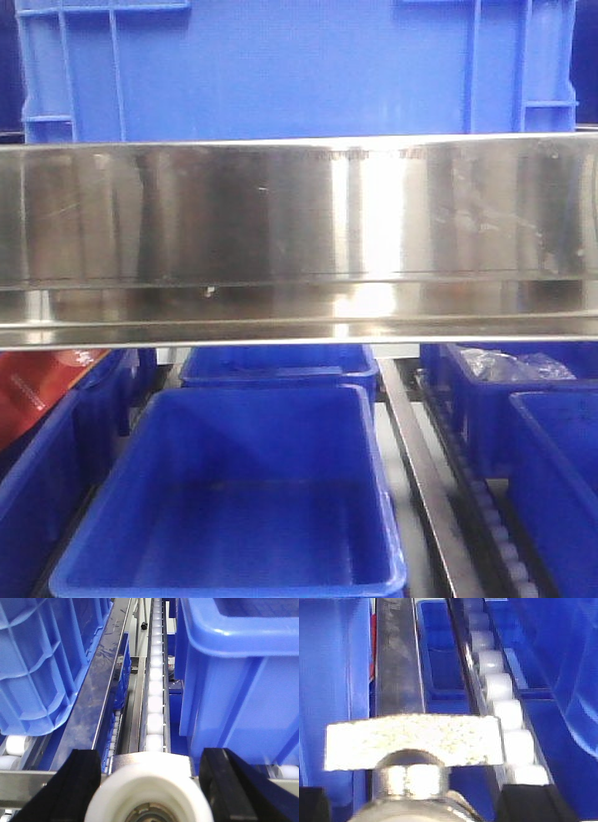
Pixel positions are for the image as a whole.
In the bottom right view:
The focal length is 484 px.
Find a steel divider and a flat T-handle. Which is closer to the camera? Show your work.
Steel divider: pixel (397, 640), depth ≈ 40.5 cm
Flat T-handle: pixel (414, 742), depth ≈ 10.3 cm
Comparison: 10.3 < 40.5
Closer to the camera: flat T-handle
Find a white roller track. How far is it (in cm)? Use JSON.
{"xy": [495, 684], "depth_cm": 40.7}
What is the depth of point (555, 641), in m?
0.404
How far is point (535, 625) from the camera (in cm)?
46.4
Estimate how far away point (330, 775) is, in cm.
28.3
